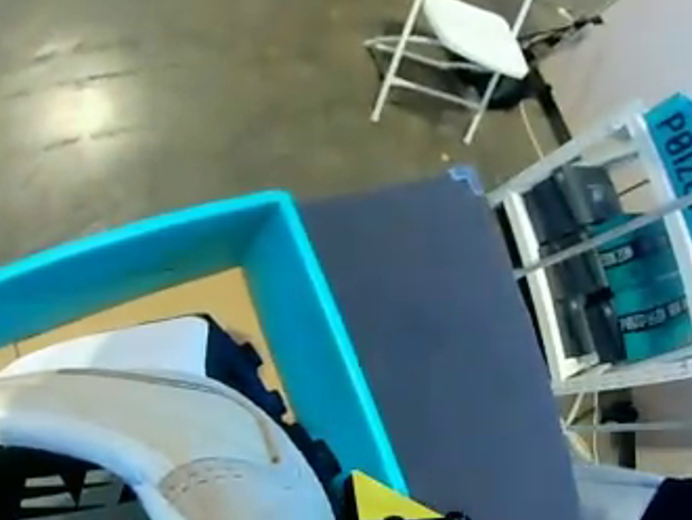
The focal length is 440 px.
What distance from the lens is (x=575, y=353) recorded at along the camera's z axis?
1405mm

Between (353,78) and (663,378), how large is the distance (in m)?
1.494

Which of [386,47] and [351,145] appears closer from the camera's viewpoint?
[351,145]

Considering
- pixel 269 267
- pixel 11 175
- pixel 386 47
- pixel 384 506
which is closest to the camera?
pixel 384 506

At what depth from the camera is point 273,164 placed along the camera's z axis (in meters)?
1.355

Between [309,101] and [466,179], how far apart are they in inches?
42.87

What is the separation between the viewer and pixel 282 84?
147.5cm

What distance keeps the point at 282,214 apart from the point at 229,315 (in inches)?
5.32

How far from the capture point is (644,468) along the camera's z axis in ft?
4.668

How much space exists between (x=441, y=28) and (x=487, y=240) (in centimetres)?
102.1

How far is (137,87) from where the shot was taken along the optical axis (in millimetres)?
1259

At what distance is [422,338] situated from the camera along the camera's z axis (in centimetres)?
44.9

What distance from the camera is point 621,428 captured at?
1.298 metres

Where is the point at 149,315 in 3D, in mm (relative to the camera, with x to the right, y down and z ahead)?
(-162, 43, 338)

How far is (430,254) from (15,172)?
1216 millimetres

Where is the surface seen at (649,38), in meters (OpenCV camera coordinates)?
(1.311, -1.001, 1.405)

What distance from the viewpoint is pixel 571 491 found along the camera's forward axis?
47.1cm

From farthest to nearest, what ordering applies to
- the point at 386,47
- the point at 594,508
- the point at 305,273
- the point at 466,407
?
the point at 386,47 → the point at 594,508 → the point at 466,407 → the point at 305,273

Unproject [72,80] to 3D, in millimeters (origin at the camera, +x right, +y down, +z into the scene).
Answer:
(-884, -626, 1176)

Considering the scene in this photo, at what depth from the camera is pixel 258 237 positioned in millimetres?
319

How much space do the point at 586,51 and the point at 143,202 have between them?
2032 millimetres

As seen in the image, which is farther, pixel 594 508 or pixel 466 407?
pixel 594 508

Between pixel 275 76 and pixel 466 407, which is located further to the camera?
pixel 275 76
